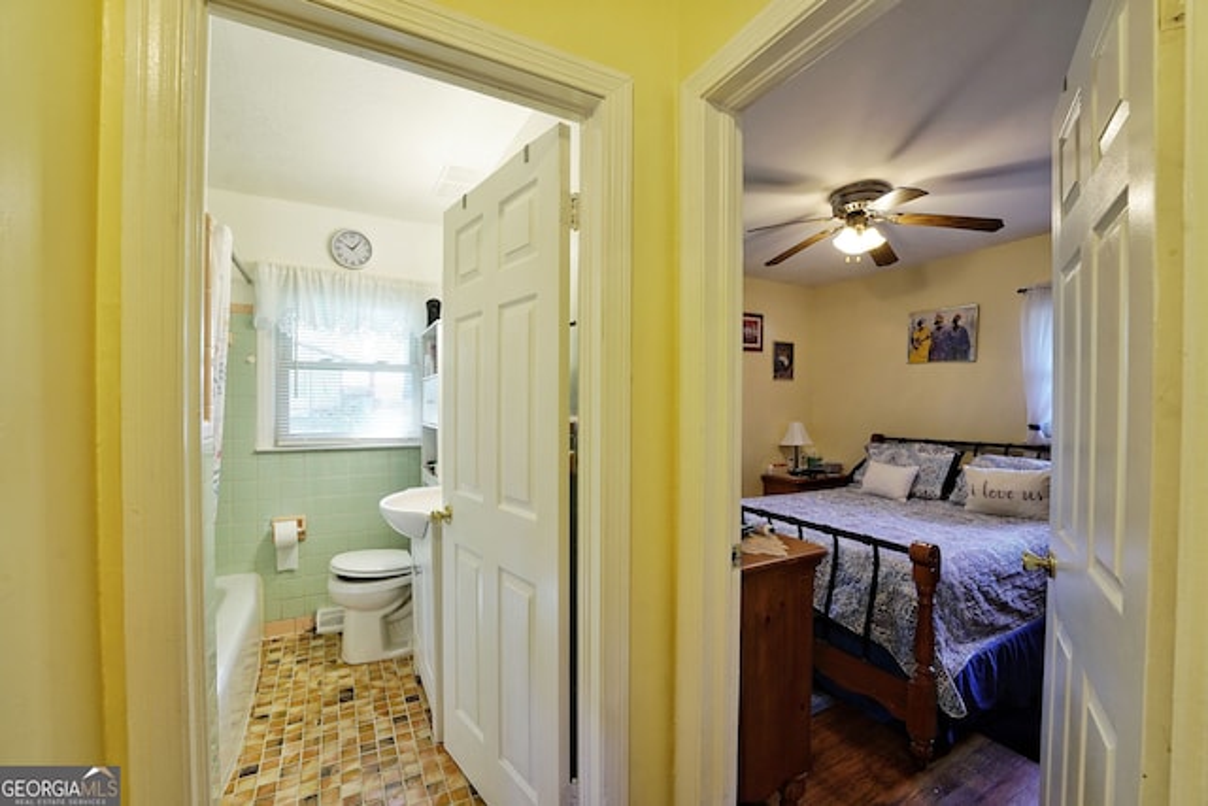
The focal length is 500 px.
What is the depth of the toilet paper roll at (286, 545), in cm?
278.5
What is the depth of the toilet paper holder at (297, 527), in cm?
286.1
